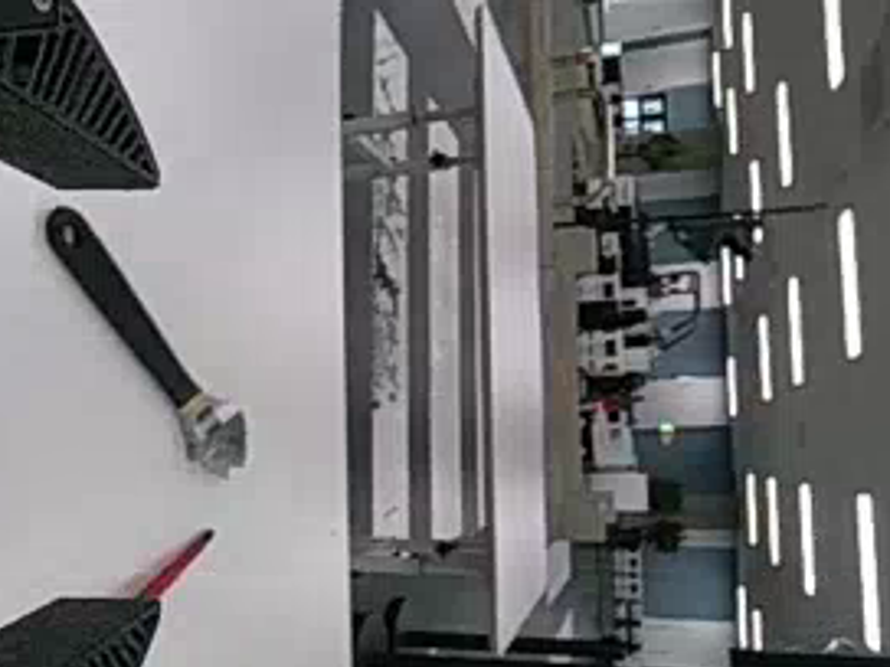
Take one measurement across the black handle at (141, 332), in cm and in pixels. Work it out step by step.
True size ~ 12.5 cm
Endpoints: (53, 215), (191, 398)
Size in the image = sqrt((191 - 53)**2 + (398 - 215)**2) = 229 px
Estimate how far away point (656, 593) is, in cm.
1184.0
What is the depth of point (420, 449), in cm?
323.1
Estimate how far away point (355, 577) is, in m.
2.52
